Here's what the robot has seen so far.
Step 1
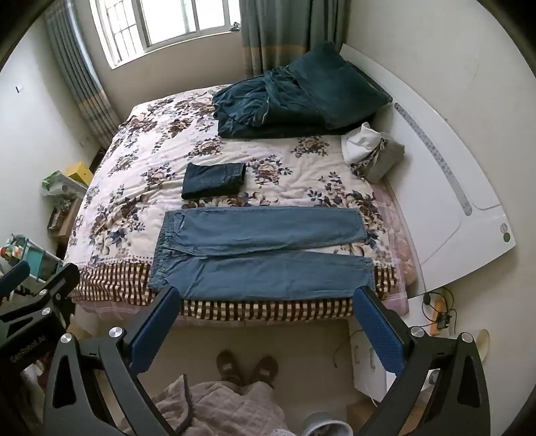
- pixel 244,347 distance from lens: 39.7 inches
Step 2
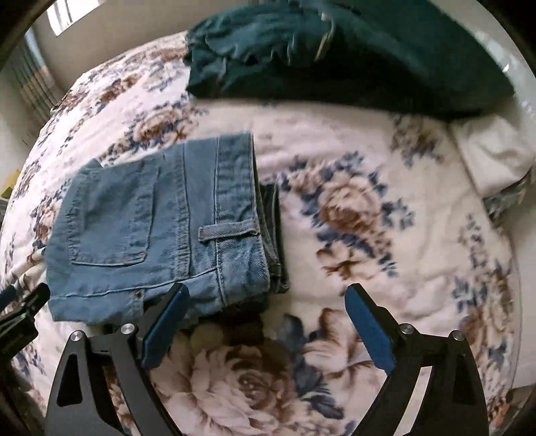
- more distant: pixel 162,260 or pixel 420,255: pixel 420,255
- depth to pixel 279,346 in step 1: 39.8 inches
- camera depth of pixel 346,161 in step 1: 39.4 inches
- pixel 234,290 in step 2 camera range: 4.8 inches
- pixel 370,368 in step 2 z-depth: 5.7 inches
